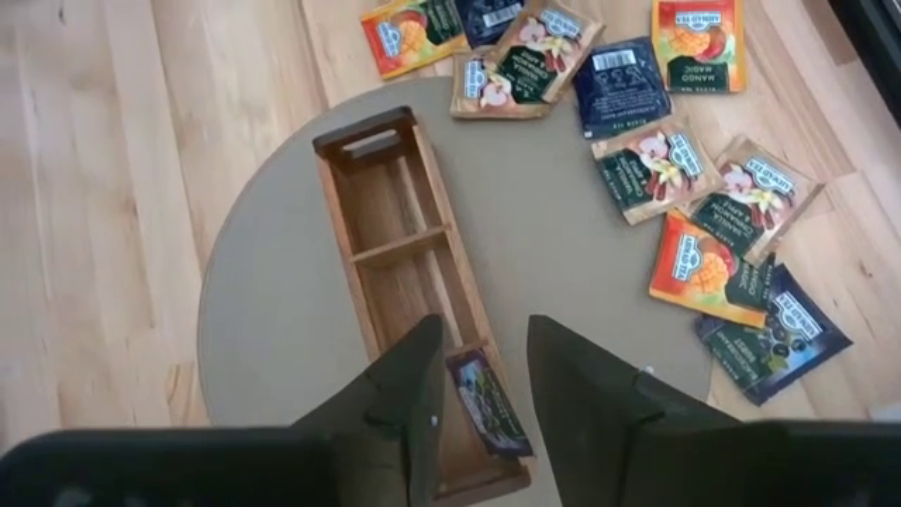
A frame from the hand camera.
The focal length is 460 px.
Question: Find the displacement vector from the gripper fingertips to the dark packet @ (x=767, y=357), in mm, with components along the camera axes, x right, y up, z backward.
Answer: (199, -47, -185)

